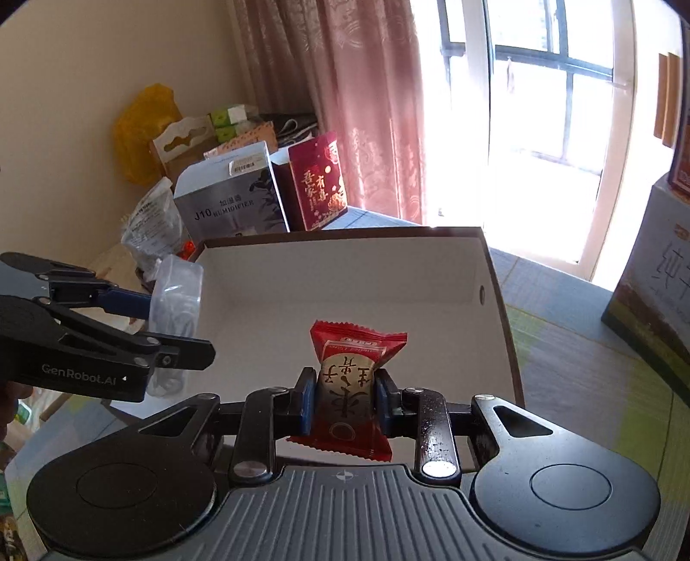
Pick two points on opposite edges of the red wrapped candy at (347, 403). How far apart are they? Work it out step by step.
Real size ≈ 5.3 cm
Edge pixels: (339, 452), (362, 326)
Size in the image = √((362 − 339)² + (452 − 326)²) = 128 px
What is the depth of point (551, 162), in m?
1.12
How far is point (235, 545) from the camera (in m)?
0.04
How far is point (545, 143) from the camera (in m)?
1.08
